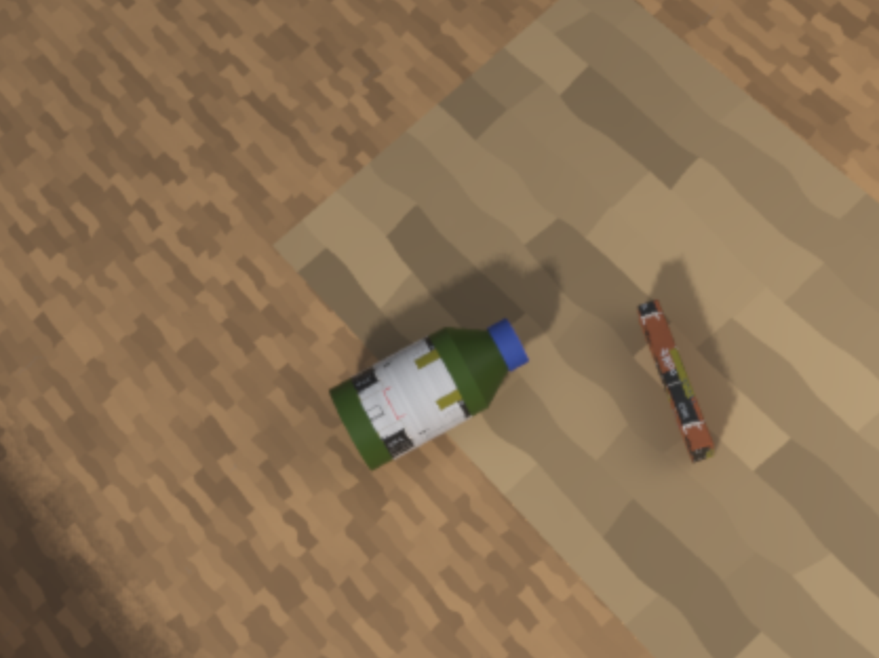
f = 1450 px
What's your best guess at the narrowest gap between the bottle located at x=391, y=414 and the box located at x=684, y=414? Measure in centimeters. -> 7
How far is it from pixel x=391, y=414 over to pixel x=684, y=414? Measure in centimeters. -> 17
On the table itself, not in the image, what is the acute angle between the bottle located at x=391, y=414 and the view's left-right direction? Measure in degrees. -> 27
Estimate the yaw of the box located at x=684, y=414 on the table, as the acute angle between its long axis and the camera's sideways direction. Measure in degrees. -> 74
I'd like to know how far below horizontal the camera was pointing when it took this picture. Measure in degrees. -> 67
